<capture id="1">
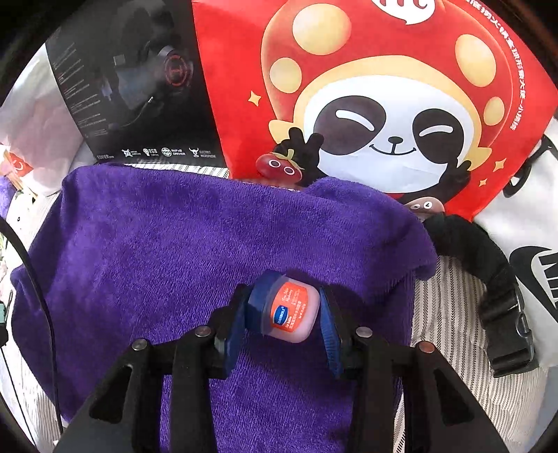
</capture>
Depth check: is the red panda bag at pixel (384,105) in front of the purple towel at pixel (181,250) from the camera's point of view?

yes

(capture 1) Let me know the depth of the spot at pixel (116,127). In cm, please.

14.6 cm

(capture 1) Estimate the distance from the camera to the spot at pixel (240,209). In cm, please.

12.8 cm

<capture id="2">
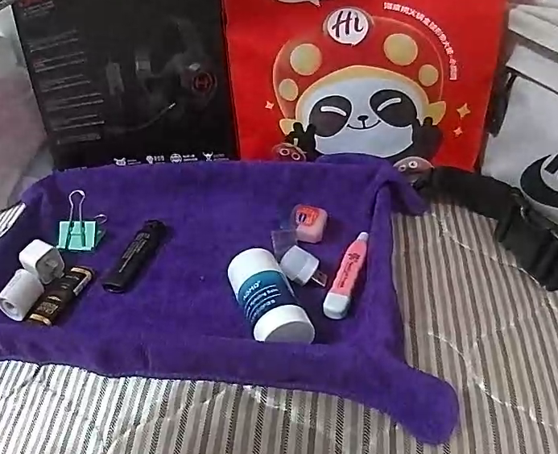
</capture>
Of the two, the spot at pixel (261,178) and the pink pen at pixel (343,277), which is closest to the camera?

the pink pen at pixel (343,277)

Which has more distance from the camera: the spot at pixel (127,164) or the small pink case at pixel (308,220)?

the spot at pixel (127,164)

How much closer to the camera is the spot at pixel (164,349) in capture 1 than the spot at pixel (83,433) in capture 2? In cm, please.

21.3 cm

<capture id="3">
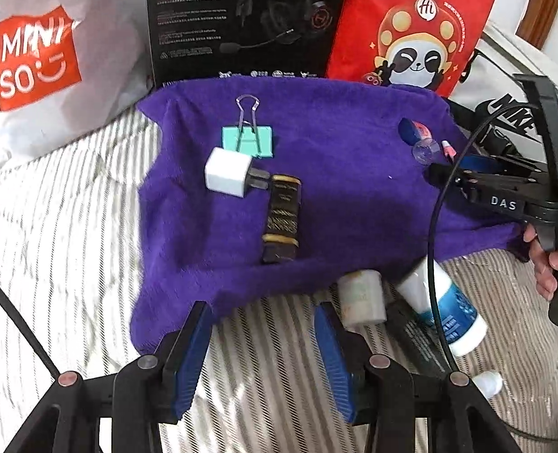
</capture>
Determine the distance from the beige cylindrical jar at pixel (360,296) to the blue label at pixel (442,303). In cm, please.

6.1 cm

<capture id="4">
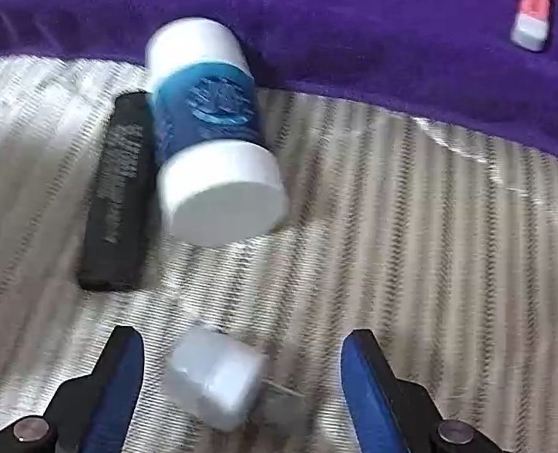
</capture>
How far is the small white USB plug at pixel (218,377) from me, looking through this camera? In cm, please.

11.0 cm

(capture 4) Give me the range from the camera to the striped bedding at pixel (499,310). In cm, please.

13.8 cm

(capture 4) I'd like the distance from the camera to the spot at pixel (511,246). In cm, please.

14.9 cm

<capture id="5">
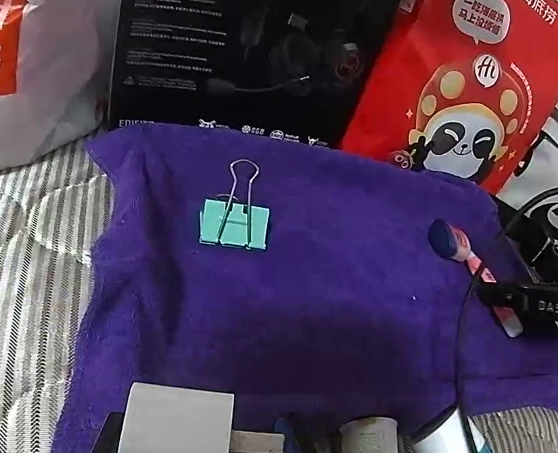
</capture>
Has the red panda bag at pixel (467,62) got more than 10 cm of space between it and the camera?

yes

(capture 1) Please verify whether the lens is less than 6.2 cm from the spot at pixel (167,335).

no

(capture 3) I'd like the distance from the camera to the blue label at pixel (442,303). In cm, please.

15.8 cm

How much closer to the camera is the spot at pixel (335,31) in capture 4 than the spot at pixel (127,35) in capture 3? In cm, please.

3.8 cm

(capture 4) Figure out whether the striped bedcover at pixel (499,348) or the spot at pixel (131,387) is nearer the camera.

the spot at pixel (131,387)

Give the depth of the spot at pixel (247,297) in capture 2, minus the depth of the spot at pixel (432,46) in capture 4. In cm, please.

16.9 cm

